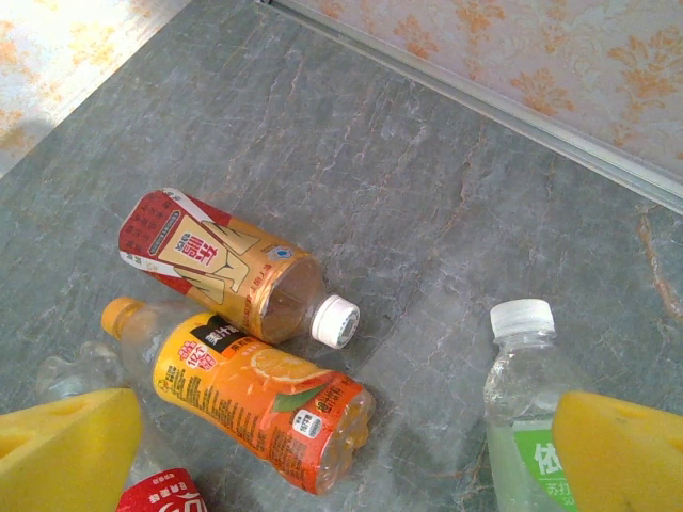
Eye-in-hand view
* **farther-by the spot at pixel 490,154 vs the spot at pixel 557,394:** 4.6 in.
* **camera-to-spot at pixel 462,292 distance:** 10.9 in.
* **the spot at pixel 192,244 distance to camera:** 10.9 in.
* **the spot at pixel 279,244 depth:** 10.6 in.
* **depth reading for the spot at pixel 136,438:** 3.6 in.
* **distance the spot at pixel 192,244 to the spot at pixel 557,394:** 9.0 in.
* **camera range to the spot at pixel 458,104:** 13.3 in.
